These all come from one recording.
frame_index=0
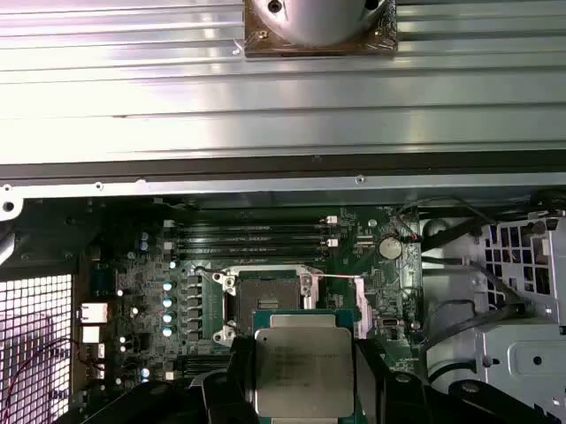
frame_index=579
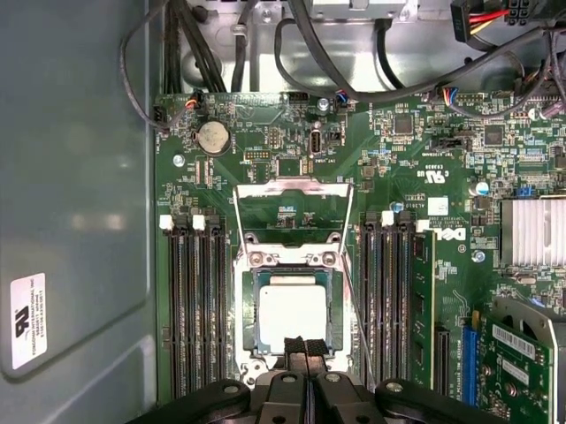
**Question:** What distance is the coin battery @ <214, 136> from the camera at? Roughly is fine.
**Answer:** 22 centimetres

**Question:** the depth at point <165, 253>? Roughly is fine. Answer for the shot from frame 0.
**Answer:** 31 centimetres

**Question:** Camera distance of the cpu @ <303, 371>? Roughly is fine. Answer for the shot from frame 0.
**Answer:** 15 centimetres

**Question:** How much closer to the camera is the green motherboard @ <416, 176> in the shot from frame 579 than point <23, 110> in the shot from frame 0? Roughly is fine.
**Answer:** 15 centimetres

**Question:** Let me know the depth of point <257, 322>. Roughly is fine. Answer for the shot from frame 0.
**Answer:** 15 centimetres

